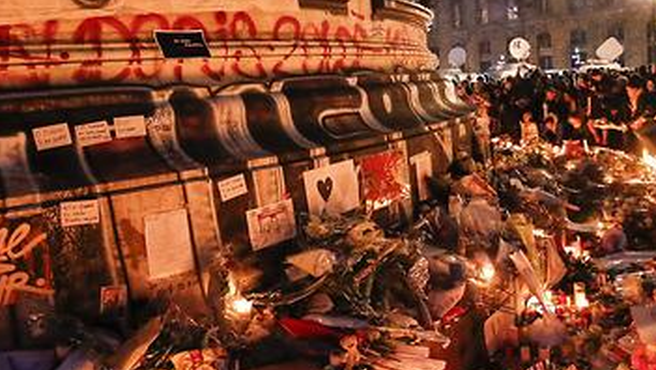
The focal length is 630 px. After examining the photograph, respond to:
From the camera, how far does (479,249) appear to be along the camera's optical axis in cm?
532

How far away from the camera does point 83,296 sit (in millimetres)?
4058

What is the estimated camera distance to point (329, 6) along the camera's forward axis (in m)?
6.18

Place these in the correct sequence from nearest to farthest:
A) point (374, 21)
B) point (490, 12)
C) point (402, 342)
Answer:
point (402, 342)
point (374, 21)
point (490, 12)

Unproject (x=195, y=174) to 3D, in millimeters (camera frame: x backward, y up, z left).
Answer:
(-4455, 83, 918)

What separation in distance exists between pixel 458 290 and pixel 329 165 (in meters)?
1.51

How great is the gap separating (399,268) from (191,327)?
1527 millimetres

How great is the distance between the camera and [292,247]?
5008 millimetres

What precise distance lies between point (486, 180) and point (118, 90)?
4.55 meters

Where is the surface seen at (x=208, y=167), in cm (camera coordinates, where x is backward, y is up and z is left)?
(-453, 14, 84)

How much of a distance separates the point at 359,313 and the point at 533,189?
415 centimetres

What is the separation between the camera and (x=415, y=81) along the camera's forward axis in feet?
26.5

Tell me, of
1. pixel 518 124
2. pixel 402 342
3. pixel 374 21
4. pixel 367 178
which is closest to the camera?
pixel 402 342

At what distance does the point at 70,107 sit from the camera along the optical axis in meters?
4.31

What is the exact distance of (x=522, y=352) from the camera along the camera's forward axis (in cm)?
485

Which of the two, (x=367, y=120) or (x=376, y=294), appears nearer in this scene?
(x=376, y=294)

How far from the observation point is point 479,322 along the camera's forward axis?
16.5 feet

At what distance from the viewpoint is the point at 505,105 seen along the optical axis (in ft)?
53.7

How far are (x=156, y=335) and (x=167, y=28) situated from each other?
237 cm

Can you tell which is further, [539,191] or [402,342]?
[539,191]

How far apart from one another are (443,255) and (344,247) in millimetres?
882

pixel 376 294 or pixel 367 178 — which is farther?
pixel 367 178

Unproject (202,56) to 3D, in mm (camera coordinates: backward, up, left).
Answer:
(-5063, 1043, 1006)
